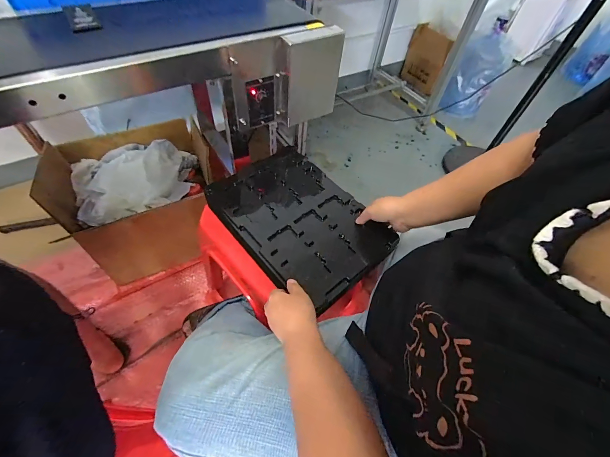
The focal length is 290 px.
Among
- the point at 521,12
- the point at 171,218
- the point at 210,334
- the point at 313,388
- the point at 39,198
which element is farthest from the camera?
the point at 521,12

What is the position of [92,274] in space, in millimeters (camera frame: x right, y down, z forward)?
(-734, 160, 993)

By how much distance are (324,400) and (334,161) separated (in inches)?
50.46

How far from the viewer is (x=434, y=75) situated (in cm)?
185.3

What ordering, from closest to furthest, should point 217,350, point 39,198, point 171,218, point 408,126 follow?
point 217,350
point 39,198
point 171,218
point 408,126

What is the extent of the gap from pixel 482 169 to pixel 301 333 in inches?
11.92

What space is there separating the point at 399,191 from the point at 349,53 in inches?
37.55

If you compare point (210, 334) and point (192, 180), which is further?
point (192, 180)

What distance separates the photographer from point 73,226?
76.0cm

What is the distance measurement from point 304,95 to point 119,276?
2.557ft

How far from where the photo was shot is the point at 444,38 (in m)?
1.729

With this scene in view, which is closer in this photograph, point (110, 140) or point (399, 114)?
point (110, 140)

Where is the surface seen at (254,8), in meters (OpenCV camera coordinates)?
(-0.111, -0.485, 0.633)

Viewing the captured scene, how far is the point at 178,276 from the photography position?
993 mm

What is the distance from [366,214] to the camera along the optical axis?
1.703ft

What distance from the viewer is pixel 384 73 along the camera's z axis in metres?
1.879

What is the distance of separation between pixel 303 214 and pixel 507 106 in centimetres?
189.7

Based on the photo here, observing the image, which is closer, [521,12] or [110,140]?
[110,140]

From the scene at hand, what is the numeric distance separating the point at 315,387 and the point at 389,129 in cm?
156.9

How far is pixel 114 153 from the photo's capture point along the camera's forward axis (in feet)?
2.762

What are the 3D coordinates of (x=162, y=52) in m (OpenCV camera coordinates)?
(-0.220, -0.272, 0.444)

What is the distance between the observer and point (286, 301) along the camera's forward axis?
1.316 feet

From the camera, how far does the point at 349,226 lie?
55.3cm
